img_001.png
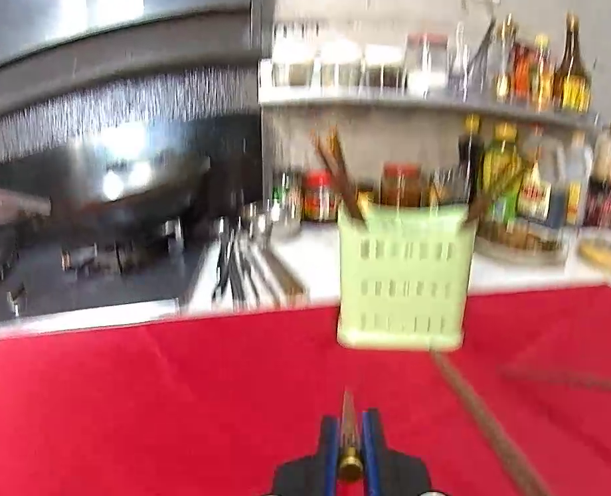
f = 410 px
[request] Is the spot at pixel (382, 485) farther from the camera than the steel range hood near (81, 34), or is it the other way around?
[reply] steel range hood near (81, 34)
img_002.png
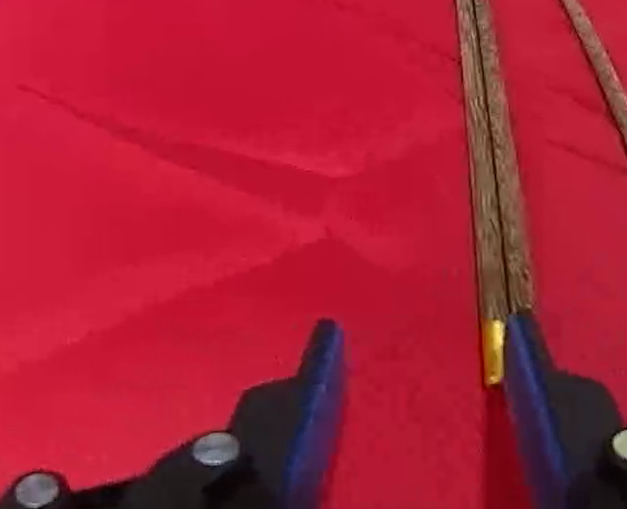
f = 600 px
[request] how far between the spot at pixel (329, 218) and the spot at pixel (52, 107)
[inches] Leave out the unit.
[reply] 4.7
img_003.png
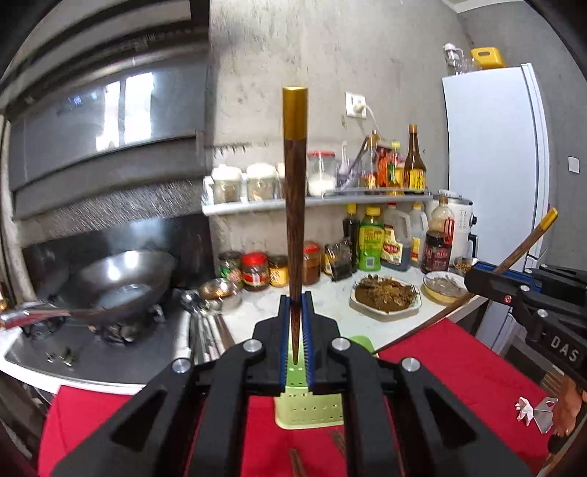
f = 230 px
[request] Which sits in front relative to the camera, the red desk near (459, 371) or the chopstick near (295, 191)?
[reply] chopstick
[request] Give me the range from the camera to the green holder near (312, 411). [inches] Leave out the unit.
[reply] 10.1
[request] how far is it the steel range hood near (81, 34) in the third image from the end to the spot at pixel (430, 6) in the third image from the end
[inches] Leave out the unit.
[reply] 30.2
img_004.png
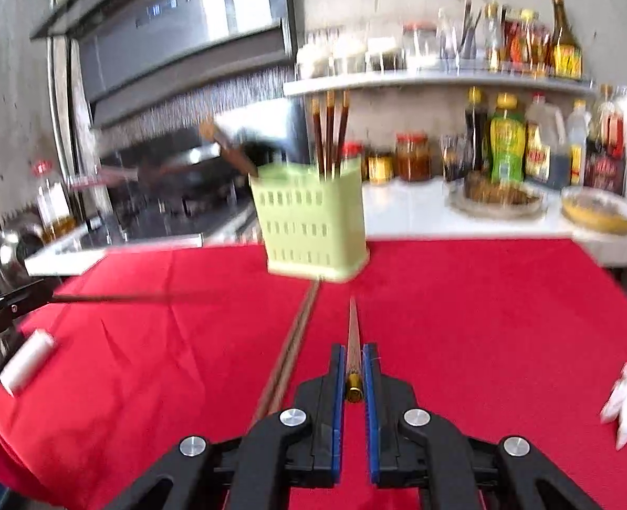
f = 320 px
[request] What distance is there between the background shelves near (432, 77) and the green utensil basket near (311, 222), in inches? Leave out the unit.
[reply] 20.1
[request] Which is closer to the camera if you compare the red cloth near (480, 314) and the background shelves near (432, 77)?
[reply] red cloth
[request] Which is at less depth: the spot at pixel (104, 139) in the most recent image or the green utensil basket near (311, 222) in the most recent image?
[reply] green utensil basket near (311, 222) in the most recent image
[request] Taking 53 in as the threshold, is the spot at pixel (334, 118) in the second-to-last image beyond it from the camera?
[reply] No
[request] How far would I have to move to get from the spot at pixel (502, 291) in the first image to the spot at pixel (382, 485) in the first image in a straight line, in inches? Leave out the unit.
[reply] 21.1
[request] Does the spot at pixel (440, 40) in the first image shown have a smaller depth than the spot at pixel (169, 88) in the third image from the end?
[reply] No
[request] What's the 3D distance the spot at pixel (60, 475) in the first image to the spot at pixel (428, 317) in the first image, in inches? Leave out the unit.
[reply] 15.3
